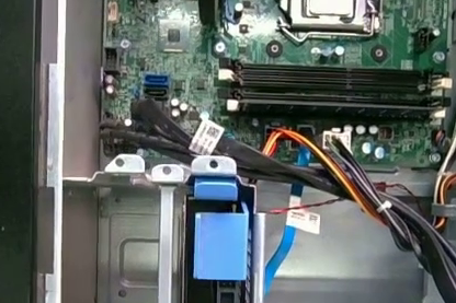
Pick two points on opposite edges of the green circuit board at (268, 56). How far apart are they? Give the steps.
Actual span ≈ 23.2 cm
Endpoints: (118, 56), (445, 56)
Apparent span = 445 - 118 = 327 px
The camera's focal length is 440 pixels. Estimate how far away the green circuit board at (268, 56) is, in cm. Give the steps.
Distance = focal length × actual span / apparent span = 440 × 23.2 / 327 = 31.2 cm
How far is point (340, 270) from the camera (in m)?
0.33
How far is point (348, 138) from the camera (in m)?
0.29
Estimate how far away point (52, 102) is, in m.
0.15
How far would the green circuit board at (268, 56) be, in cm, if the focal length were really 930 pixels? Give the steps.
Distance = focal length × actual span / apparent span = 930 × 23.2 / 327 = 66.0 cm
